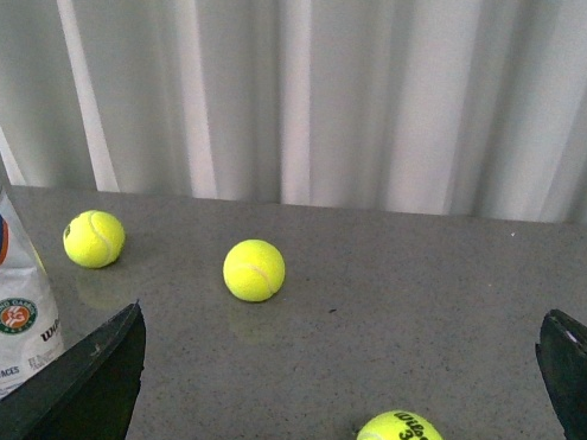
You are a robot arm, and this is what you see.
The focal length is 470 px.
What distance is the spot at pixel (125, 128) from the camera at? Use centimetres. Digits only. 69.1
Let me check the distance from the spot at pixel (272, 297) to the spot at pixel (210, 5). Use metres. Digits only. 0.358
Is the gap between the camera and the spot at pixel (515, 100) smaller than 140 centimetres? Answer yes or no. yes
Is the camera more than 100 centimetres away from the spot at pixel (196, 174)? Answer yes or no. no
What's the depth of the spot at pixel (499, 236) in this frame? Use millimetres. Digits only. 651
